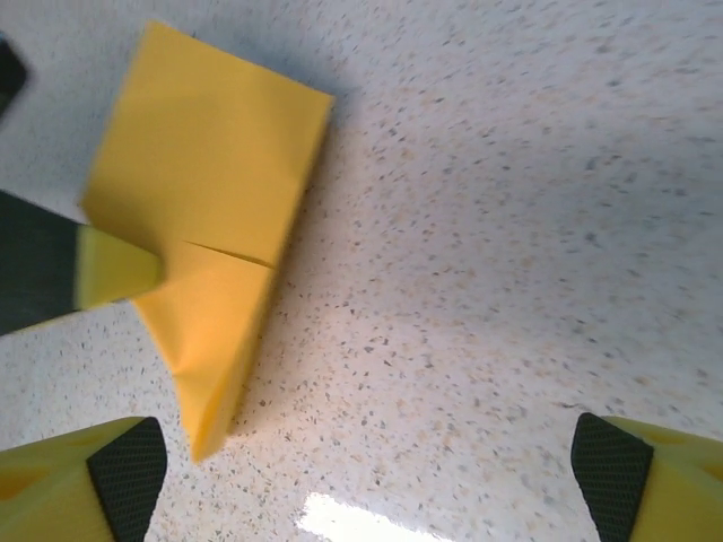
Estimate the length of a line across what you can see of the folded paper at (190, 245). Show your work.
Real size: about 9.8 cm
Endpoints: (84, 212), (277, 273)
Size in pixels = sqrt((277 - 84)^2 + (273 - 212)^2) = 202 px
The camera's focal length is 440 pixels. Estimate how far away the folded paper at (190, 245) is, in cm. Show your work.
Depth = focal length * real size / size in pixels = 440 * 9.8 / 202 = 21.3 cm
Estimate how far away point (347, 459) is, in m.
0.213
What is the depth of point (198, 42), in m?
0.213
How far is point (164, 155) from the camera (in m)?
0.213
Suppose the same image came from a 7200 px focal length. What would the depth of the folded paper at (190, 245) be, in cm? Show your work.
Depth = focal length * real size / size in pixels = 7200 * 9.8 / 202 = 349.3 cm
